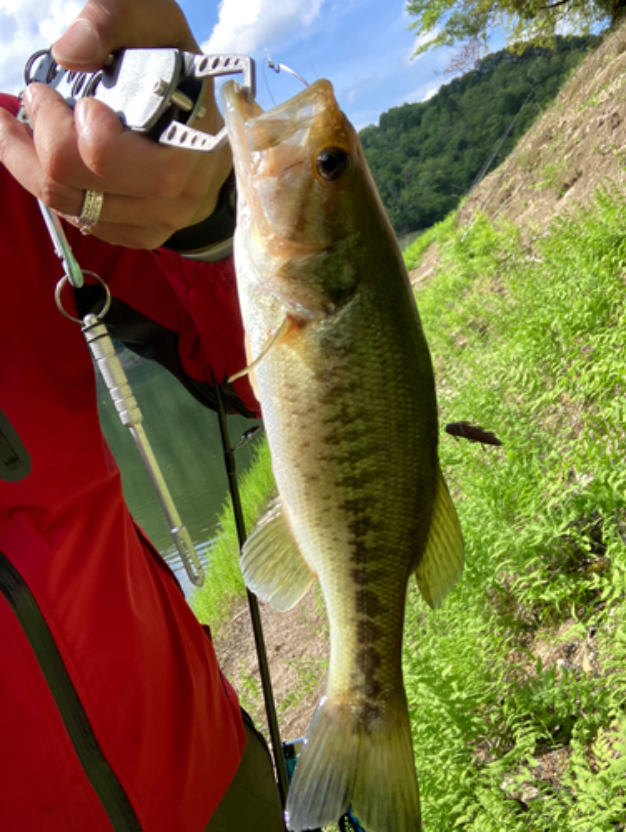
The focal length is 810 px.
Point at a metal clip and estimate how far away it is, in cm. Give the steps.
Position in the image: (149, 90)
Opposite edges: (25, 79), (252, 99)
Size in pixels = √((252 − 25)² + (99 − 79)²) = 228 px
True size ≈ 12.5 cm
Depth = focal length × true size / size in pixels = 810 × 12.5 / 228 = 44.4 cm
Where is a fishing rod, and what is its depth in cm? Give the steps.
Position in the image: (252, 598)
Opposite edges: (212, 371), (285, 801)
Size in pixels = √((285 − 212)² + (801 − 371)²) = 436 px
True size ≈ 36.4 cm
Depth = focal length × true size / size in pixels = 810 × 36.4 / 436 = 67.6 cm
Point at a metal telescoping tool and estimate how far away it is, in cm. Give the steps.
Position in the image: (140, 438)
Opposite edges: (87, 315), (200, 584)
Size in pixels = √((200 − 87)² + (584 − 315)²) = 292 px
True size ≈ 19.8 cm
Depth = focal length × true size / size in pixels = 810 × 19.8 / 292 = 54.9 cm
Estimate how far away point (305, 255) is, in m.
0.512
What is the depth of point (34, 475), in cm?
54.5
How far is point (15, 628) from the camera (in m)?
0.515
